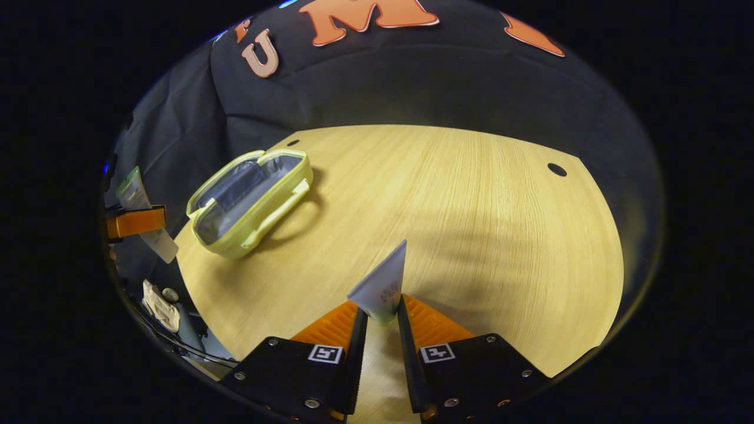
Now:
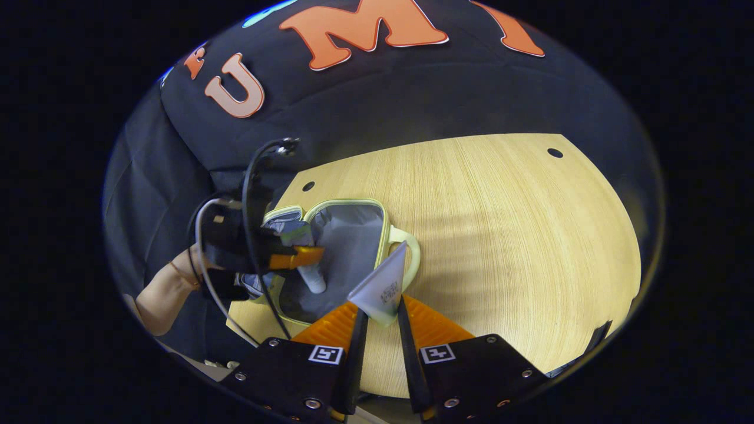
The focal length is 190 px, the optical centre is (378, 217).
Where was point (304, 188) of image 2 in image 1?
[289, 144]
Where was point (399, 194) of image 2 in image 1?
[345, 163]
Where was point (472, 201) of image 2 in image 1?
[403, 184]
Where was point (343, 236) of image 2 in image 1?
hidden
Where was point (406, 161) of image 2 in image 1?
[377, 138]
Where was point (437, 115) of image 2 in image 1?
[422, 97]
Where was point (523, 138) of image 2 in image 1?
[525, 145]
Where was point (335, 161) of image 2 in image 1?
[326, 128]
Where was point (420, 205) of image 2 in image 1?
[353, 176]
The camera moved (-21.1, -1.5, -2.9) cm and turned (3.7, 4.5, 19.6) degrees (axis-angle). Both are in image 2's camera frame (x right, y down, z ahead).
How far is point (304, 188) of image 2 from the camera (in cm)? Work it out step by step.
In image 1: (289, 144)
Lens distortion: too large to triangulate
Depth by eye ≈ 67.0 cm
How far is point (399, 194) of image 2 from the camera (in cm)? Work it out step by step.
In image 1: (345, 163)
Lens distortion: too large to triangulate
Depth by eye ≈ 47.6 cm
